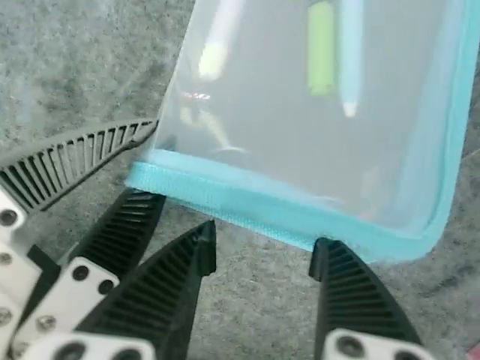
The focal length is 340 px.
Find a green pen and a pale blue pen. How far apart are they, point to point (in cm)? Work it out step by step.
Green pen: pixel (322, 45), depth ≈ 21.7 cm
Pale blue pen: pixel (352, 63), depth ≈ 21.9 cm
Offset in the image plane ≈ 2.3 cm
Depth offset = 21.9 − 21.7 = 0.2 cm
Total distance = √(offset in the image plane² + depth offset²) = √(2.3² + 0.2²) = 2.3 cm
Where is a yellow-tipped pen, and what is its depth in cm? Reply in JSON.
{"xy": [216, 49], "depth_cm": 21.3}
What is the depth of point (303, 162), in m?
0.230
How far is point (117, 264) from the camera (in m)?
0.142
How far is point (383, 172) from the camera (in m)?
0.226
